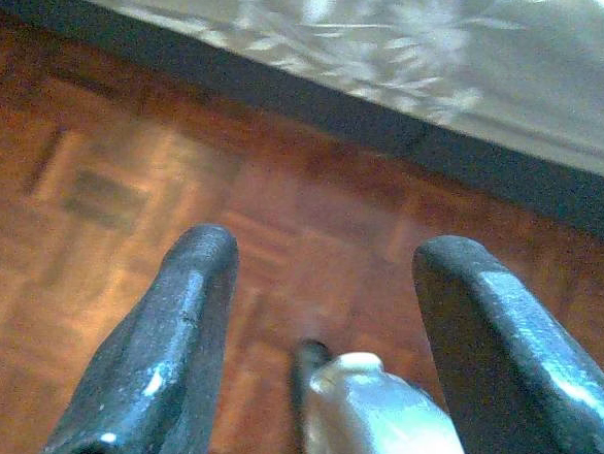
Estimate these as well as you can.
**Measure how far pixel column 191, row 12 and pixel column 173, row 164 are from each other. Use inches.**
about 12.1 inches

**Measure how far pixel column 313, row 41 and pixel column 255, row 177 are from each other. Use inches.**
about 12.2 inches

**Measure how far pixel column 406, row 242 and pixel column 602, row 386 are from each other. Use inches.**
about 27.0 inches

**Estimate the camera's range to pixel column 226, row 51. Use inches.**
about 22.5 inches

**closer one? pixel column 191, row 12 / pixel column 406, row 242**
pixel column 191, row 12

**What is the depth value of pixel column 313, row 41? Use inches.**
about 18.9 inches

